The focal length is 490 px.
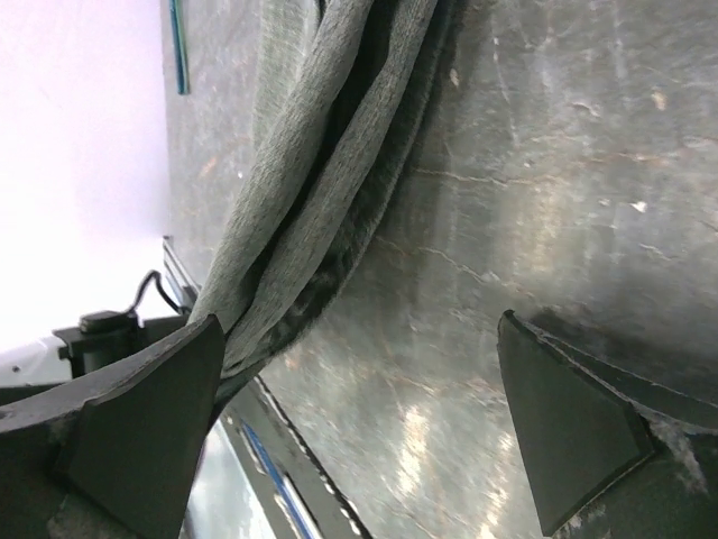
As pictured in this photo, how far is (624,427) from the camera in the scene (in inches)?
3.00

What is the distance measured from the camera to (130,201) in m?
0.775

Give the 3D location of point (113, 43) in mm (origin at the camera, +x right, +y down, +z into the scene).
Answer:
(-350, -323, 693)

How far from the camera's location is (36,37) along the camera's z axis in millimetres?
651

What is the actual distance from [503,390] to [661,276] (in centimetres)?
6.6

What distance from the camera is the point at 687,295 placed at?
107 millimetres

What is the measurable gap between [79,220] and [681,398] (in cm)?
82.8

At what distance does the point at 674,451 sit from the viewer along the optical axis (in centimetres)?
6.4

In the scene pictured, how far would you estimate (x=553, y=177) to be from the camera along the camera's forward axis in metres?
0.135

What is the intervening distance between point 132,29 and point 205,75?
0.331 m

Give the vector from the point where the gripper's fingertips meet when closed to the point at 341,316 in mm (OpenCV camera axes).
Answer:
(-9, 8, 111)

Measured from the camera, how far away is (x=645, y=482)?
70 mm

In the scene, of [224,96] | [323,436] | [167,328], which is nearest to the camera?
[323,436]

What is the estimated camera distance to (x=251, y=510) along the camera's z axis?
1.528 feet

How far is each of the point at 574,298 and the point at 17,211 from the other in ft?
2.633

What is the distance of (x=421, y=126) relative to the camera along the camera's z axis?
185 millimetres

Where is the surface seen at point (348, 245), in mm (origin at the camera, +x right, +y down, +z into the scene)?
(-4, -10, 209)

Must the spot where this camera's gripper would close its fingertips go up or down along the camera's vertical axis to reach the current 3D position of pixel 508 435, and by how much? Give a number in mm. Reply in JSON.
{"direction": "down", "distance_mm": 38}

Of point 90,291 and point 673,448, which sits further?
point 90,291

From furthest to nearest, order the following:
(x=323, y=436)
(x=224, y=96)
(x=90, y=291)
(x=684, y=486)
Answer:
(x=90, y=291) → (x=224, y=96) → (x=323, y=436) → (x=684, y=486)

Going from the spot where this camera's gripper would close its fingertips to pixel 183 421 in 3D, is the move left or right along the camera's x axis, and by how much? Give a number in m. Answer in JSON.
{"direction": "left", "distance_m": 0.042}

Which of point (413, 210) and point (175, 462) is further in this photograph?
point (413, 210)

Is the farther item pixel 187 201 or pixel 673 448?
pixel 187 201

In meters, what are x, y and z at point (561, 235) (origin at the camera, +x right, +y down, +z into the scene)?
(0.057, -0.010, 0.134)

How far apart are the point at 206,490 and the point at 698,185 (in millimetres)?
731

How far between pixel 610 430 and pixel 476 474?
0.106 metres

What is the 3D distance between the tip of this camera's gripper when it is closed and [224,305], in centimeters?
6.4
